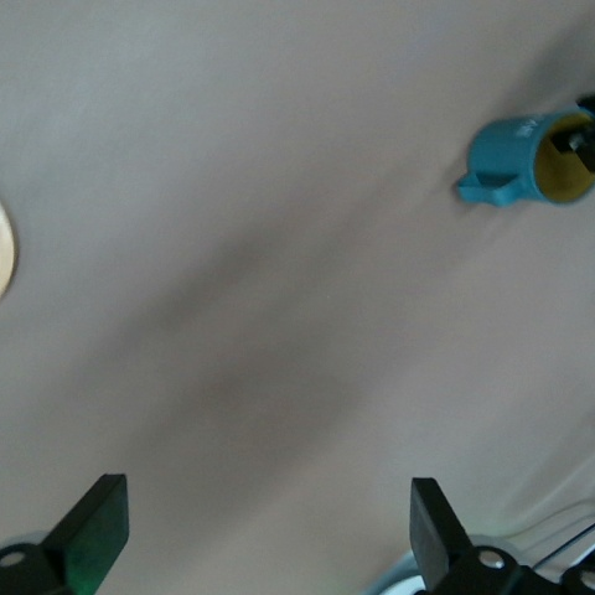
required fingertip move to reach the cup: Right: 8 in, then up: 6 in, then forward: 11 in
